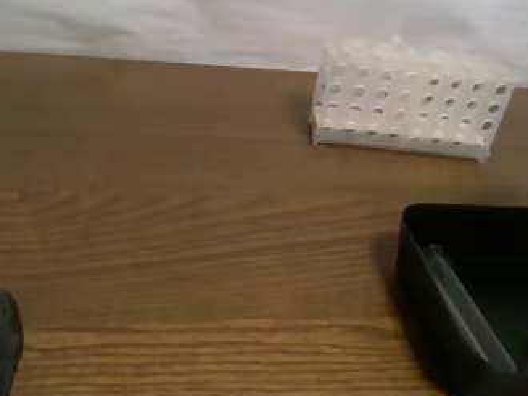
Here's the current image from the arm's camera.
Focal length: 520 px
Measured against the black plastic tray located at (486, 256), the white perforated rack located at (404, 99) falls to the left in the image.
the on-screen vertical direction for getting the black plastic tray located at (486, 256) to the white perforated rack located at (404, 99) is up
